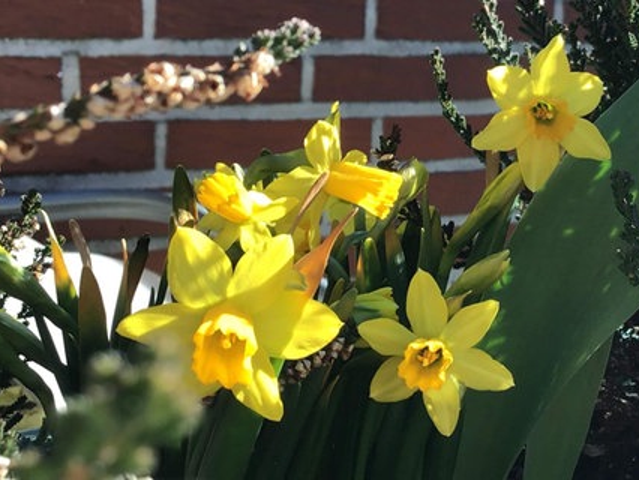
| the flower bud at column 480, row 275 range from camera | 539 millimeters. |
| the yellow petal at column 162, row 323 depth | 474 millimeters. |
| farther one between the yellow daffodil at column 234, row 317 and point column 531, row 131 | Point column 531, row 131. |
